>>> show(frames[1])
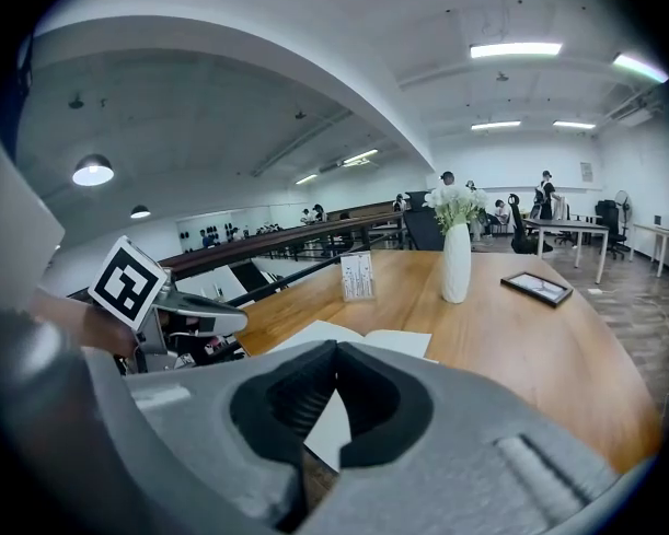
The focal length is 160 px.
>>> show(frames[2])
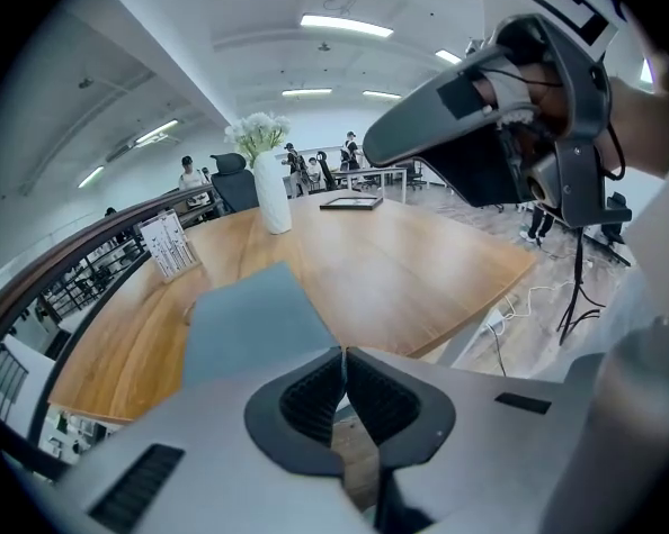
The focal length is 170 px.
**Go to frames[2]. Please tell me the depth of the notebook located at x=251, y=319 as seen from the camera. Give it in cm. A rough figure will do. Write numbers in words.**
Seventeen centimetres.

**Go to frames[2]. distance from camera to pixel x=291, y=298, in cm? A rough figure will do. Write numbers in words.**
Twenty centimetres.

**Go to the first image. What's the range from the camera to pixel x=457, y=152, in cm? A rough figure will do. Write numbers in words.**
Three hundred fifty-one centimetres.

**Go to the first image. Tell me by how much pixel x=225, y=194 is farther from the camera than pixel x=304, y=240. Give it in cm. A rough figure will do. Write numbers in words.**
Three hundred fifty-nine centimetres.

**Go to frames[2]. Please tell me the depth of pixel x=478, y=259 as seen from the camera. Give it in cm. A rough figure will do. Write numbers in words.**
Twenty-four centimetres.

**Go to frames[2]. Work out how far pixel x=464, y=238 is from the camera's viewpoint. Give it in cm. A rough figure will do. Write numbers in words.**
Thirty centimetres.

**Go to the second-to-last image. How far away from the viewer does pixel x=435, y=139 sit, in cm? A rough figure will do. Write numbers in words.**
Three hundred seventy-four centimetres.

